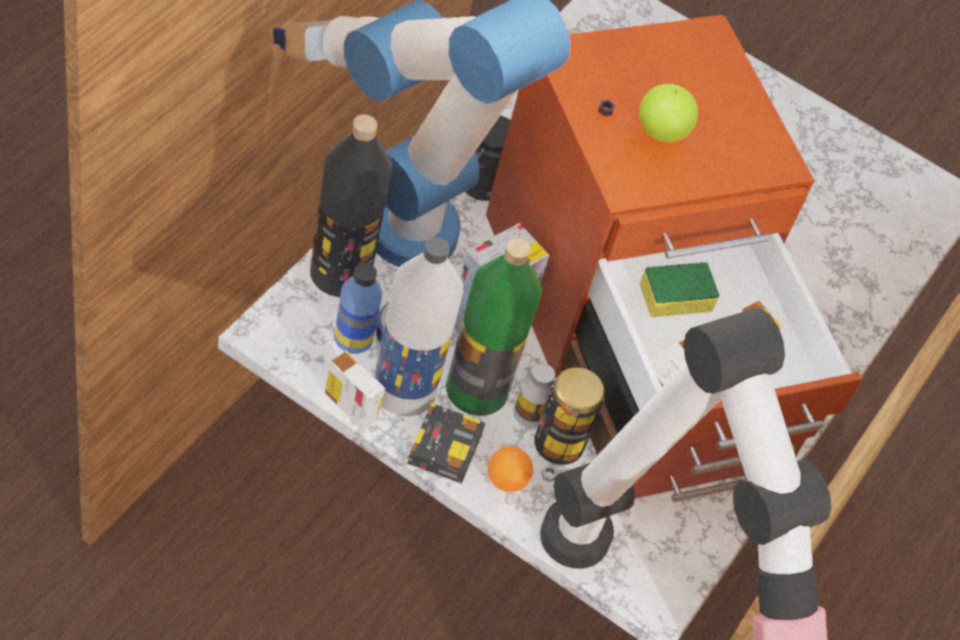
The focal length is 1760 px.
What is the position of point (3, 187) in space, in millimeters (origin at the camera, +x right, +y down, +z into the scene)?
(-957, -266, 3531)

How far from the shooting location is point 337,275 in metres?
2.412

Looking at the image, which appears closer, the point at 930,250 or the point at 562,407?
the point at 562,407

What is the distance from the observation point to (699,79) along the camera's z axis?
2308 mm

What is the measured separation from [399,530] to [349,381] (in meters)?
0.984

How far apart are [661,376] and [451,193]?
427 millimetres

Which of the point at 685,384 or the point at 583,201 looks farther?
the point at 583,201

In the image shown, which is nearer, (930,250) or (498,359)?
(498,359)

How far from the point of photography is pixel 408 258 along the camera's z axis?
247.6cm

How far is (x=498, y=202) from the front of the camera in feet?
8.274

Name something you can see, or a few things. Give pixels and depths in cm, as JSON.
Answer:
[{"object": "box", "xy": [446, 443], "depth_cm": 230.5}, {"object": "jar", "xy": [569, 416], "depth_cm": 224.8}]

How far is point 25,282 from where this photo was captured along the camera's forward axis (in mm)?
3404

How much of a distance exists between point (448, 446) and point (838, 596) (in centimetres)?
126.4

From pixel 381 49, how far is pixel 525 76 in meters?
0.275

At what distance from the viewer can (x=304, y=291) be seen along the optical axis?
244.8 centimetres

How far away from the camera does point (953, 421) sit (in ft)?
11.735

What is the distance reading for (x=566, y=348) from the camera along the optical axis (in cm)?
237.5

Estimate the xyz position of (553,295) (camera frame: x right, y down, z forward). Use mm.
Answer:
(99, -33, 2376)
